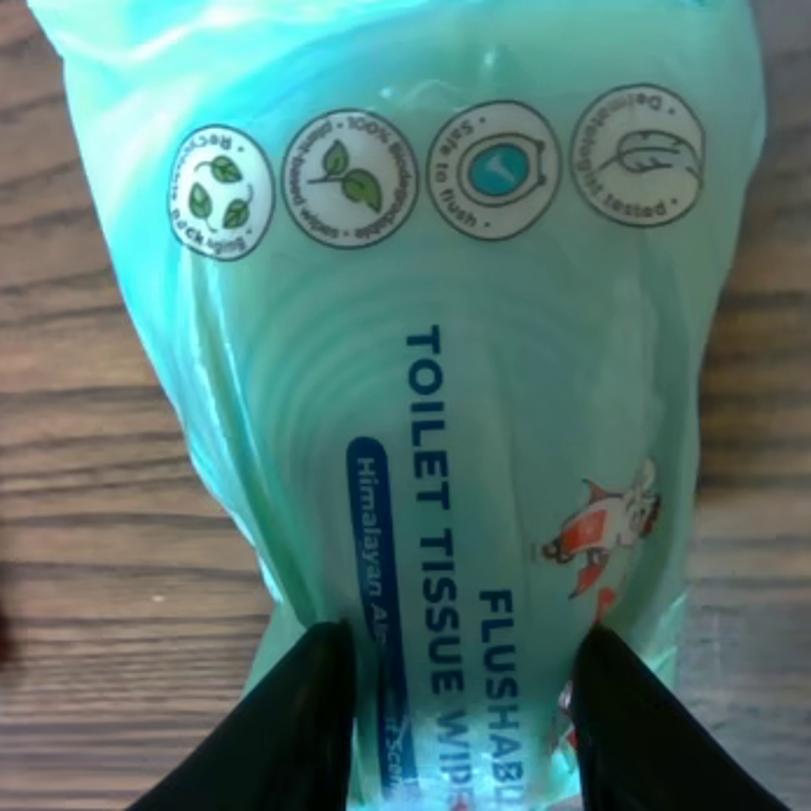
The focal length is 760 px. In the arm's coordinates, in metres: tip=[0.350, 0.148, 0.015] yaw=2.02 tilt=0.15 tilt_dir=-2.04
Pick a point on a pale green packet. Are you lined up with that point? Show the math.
Pale green packet: pixel (421, 157)
Where the gripper would land: (468, 665)
Gap right in the picture ≈ -0.006 m
Gap up in the picture ≈ 0.061 m
Picture right, in the arm's axes = (cos(yaw), sin(yaw)) = (cos(2.02), sin(2.02)) = (-0.434, 0.901)
Picture up, in the arm's axes = (-sin(yaw), cos(yaw)) = (-0.901, -0.434)
Move = gap right * picture right + gap up * picture up = -0.006 * (-0.434, 0.901) + 0.061 * (-0.901, -0.434) = (-0.052, -0.032) m
New position = tip + move = (0.350, 0.148) + (-0.052, -0.032) = (0.298, 0.116) m
Distance to move = sqrt((-0.052)^2 + (-0.032)^2) = 0.061 m
Lined up (within 0.02 m)? 0.061 >= 0.02, so no
